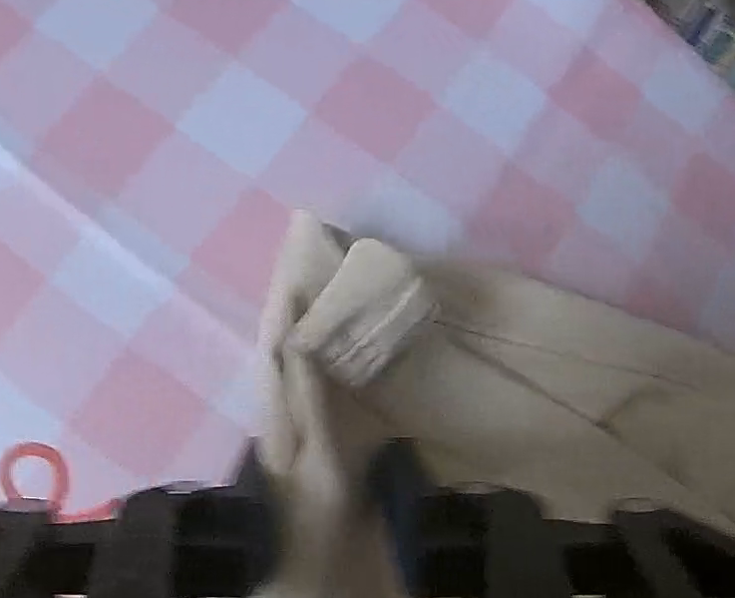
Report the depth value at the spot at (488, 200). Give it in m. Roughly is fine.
0.20 meters

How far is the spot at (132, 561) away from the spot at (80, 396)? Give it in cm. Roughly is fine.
10 centimeters

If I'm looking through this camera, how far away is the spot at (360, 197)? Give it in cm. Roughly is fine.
19 centimeters

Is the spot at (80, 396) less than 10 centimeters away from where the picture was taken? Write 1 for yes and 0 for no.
0

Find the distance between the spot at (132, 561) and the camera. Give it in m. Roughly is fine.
0.08 meters

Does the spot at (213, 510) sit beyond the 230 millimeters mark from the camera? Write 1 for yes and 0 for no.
0

